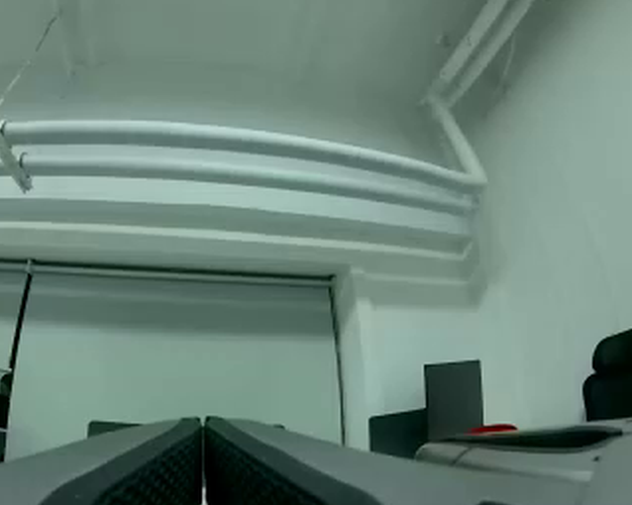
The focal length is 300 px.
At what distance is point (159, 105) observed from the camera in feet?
5.545

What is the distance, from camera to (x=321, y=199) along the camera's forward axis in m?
1.754

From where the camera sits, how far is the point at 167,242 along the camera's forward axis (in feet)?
4.519

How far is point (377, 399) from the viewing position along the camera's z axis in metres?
1.499

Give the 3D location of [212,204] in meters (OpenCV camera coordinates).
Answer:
(-0.506, -0.248, 1.450)

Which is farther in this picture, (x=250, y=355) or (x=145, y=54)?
(x=145, y=54)

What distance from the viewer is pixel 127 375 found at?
1.196 meters

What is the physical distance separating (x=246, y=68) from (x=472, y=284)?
2242 millimetres

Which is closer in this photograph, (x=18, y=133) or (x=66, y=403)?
(x=18, y=133)

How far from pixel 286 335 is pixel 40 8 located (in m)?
2.707

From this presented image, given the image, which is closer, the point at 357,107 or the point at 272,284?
the point at 272,284

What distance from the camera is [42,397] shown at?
0.949m

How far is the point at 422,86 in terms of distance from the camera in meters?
2.543

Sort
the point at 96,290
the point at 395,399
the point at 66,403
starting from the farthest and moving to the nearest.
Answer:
the point at 395,399 > the point at 96,290 > the point at 66,403

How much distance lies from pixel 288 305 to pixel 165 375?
31.00 inches

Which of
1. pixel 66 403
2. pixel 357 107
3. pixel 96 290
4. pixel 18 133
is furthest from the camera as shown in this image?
pixel 357 107

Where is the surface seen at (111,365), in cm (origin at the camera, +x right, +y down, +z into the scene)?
(-97.0, 57.7, 117.9)

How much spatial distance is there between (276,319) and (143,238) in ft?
2.809

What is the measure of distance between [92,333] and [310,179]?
134.9 centimetres

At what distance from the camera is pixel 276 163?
157.8 centimetres

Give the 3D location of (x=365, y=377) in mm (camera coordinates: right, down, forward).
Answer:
(274, 619, 1522)

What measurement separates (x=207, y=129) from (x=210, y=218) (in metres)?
0.562

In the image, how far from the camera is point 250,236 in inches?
63.32
